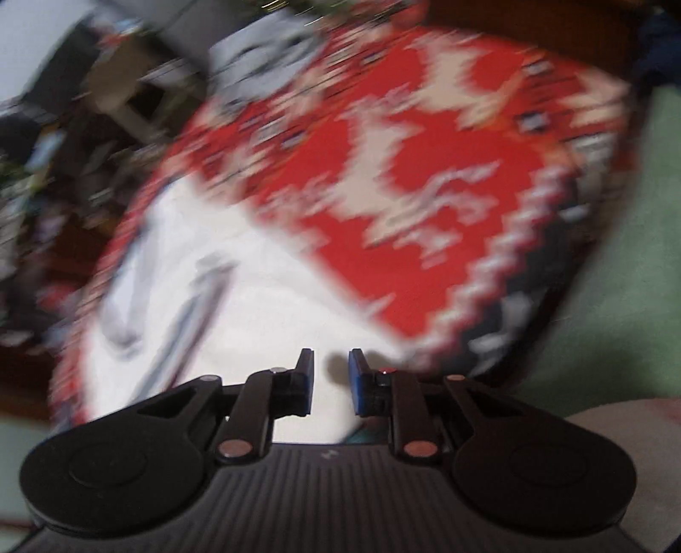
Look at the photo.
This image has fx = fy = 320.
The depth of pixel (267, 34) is 13 in.
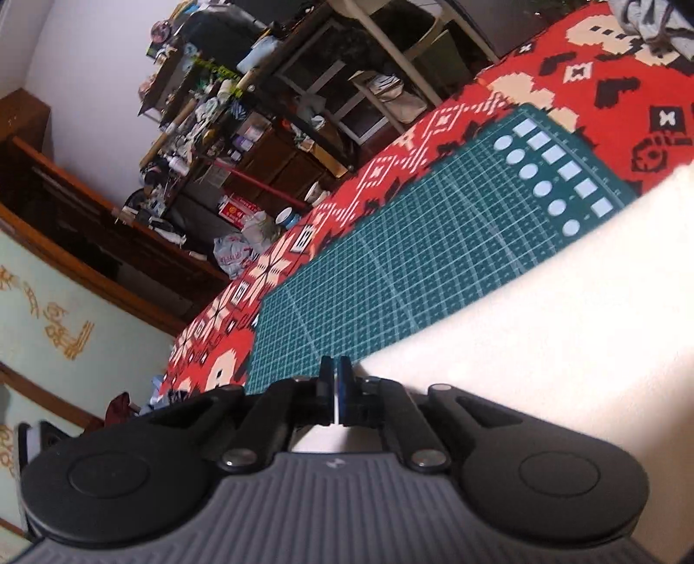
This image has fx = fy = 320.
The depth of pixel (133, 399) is 54 in.
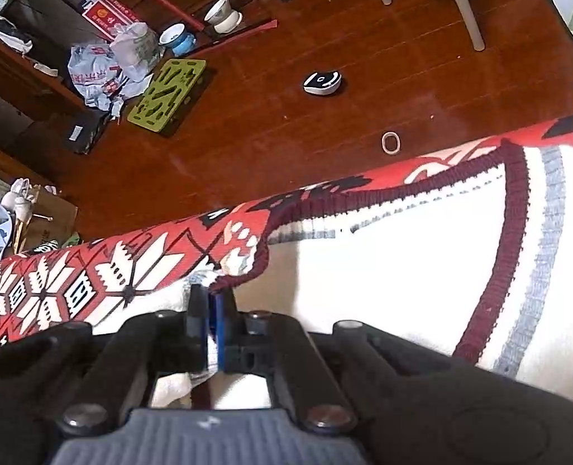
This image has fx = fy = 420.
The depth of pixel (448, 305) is 5 in.
